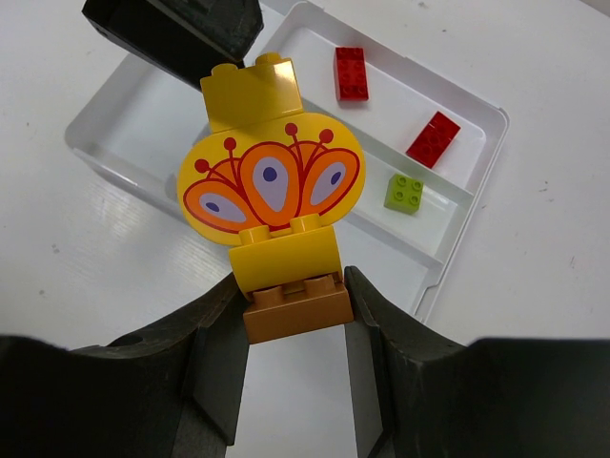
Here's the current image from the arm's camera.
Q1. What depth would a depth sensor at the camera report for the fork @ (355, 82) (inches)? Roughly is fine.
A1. no fork in view

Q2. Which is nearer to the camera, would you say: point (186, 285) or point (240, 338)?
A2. point (240, 338)

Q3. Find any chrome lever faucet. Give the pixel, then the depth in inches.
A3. no chrome lever faucet visible

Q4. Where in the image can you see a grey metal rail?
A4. no grey metal rail in this image

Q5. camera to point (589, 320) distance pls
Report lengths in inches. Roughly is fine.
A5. 16 inches

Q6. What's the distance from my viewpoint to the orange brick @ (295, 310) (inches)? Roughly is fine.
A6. 4 inches

